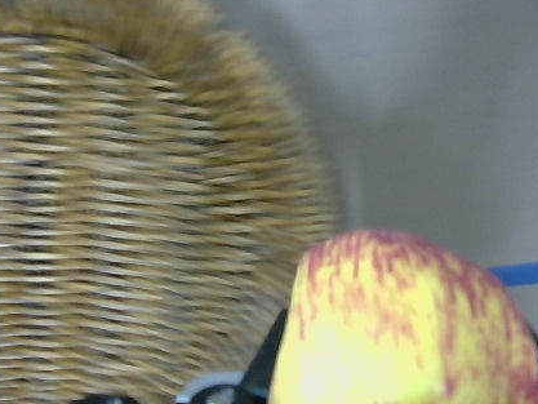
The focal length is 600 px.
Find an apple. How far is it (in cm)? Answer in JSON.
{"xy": [408, 358], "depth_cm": 11.0}
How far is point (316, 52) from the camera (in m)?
0.246
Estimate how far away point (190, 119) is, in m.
0.239
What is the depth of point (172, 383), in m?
0.259
